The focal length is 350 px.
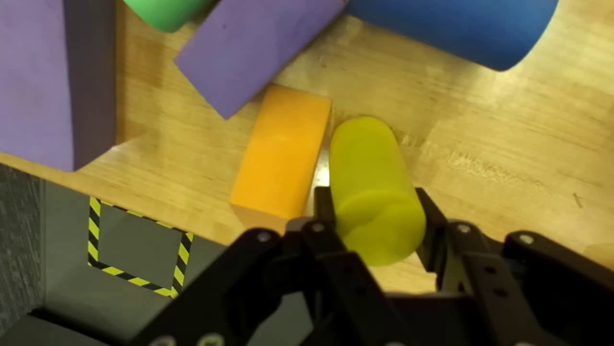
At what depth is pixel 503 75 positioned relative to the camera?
0.587ft

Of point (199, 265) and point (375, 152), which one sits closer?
point (375, 152)

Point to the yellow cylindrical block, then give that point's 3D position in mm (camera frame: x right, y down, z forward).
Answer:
(374, 188), at (26, 5, 135)

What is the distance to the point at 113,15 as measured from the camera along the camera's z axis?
0.198m

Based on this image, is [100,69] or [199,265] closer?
[100,69]

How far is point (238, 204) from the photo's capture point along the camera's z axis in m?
0.161

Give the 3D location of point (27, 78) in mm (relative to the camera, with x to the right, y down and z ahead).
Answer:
(-145, -50, 183)

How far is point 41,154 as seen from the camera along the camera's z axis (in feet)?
0.662

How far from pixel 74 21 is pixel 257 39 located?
0.094m

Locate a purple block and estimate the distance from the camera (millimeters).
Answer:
(261, 51), 161 millimeters

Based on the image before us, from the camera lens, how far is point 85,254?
5.402ft

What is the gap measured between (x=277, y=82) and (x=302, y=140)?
4.3 centimetres

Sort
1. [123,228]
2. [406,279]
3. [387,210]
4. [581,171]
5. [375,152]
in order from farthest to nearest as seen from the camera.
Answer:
[123,228]
[406,279]
[581,171]
[375,152]
[387,210]

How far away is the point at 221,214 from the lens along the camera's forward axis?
0.243 meters

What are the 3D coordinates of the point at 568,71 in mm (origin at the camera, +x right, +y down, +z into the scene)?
(130, -51, 174)

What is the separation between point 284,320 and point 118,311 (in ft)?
2.799

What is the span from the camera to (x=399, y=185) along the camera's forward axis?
0.139m

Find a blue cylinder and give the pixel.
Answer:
(460, 26)

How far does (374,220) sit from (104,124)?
18.0 centimetres

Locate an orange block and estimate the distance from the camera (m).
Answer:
(283,149), 0.174 m

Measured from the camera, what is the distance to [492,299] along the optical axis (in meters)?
0.084
